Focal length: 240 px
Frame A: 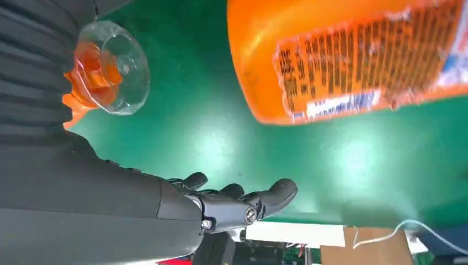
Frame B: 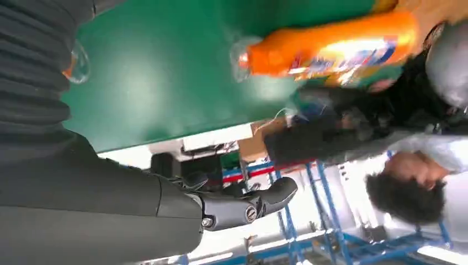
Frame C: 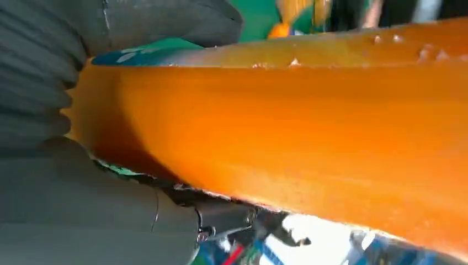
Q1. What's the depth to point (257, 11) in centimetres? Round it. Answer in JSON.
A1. {"answer_cm": 42}

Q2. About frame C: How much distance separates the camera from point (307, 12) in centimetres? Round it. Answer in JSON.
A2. {"answer_cm": 55}

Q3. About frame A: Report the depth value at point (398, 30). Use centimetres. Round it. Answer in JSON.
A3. {"answer_cm": 9}

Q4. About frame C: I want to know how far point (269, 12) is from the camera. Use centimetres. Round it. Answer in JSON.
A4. {"answer_cm": 45}

